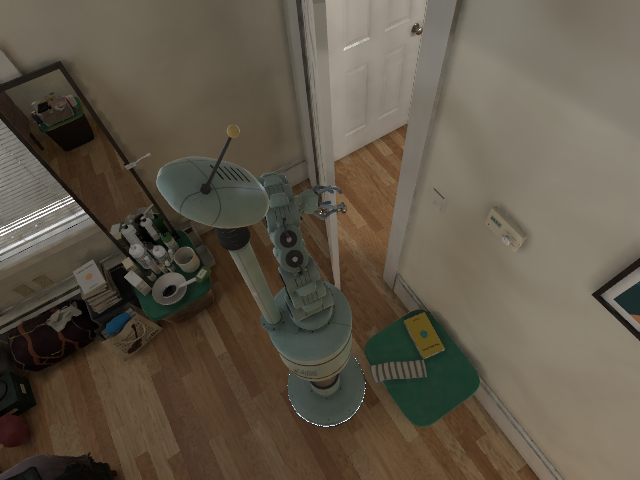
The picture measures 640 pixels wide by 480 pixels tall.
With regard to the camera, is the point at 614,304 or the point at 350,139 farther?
the point at 350,139

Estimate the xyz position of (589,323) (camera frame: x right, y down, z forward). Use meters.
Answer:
(0.867, 0.269, 1.349)

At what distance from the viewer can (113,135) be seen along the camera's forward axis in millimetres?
2214

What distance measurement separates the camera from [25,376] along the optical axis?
9.044 feet

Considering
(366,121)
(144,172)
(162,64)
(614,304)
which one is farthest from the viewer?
(366,121)

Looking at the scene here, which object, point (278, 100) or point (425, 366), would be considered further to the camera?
point (278, 100)

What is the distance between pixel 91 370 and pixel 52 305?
1.651ft

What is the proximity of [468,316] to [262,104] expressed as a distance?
67.87 inches

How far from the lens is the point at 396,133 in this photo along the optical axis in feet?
11.800

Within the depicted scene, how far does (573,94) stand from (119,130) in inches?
81.53

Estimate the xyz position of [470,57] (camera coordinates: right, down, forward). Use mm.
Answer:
(441, -534, 1226)

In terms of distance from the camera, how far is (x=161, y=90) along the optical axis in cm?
217.1

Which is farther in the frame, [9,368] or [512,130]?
[9,368]

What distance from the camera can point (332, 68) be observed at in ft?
8.845

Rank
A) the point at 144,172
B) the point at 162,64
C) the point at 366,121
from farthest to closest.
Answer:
the point at 366,121
the point at 144,172
the point at 162,64

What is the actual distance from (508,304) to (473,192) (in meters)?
0.516

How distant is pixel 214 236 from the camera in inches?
125.95

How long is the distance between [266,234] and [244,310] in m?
0.613

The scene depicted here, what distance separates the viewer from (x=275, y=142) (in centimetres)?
292.2

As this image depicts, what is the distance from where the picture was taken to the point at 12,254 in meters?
2.439

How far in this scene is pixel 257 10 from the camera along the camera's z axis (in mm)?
2129

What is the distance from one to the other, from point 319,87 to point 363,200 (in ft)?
6.318

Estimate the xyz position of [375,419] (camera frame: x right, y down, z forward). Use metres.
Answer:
(0.331, 1.069, 2.496)
